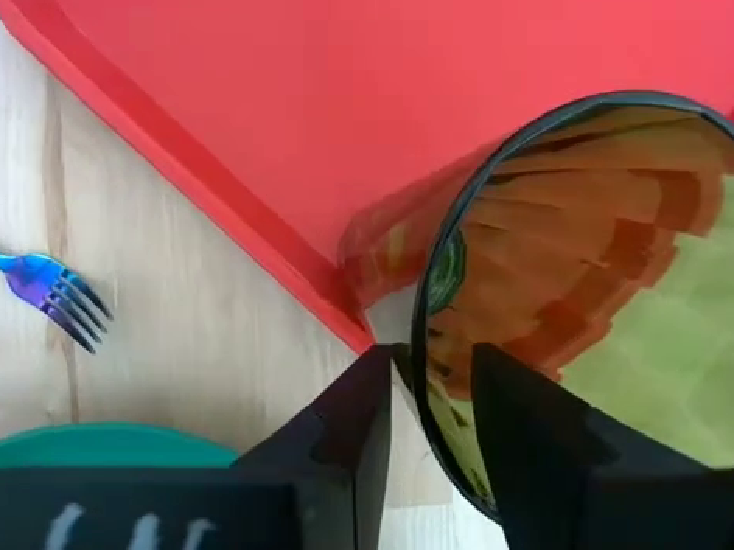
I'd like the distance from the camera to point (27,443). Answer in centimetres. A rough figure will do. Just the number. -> 22
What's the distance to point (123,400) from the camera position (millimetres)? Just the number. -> 246
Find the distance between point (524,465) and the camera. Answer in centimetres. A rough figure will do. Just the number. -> 7
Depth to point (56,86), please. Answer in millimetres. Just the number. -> 242
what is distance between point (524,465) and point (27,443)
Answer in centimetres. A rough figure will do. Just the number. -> 23
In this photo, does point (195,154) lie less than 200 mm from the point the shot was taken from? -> Nope
